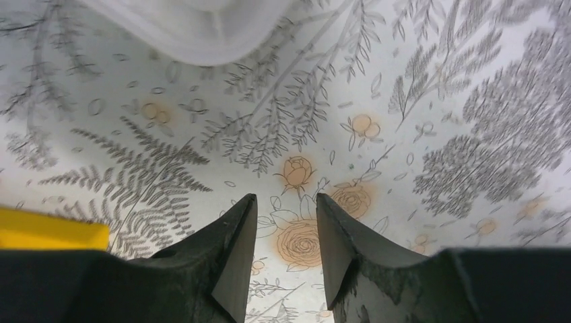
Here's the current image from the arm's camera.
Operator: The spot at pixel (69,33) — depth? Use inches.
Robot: 5.1
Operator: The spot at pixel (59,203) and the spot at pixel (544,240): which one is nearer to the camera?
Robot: spot at pixel (59,203)
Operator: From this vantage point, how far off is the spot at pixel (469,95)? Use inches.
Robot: 5.9
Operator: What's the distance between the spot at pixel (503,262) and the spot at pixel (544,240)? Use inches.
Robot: 9.1
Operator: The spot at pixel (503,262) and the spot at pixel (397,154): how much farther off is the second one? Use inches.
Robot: 5.2
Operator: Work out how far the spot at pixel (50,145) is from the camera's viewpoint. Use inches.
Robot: 6.1
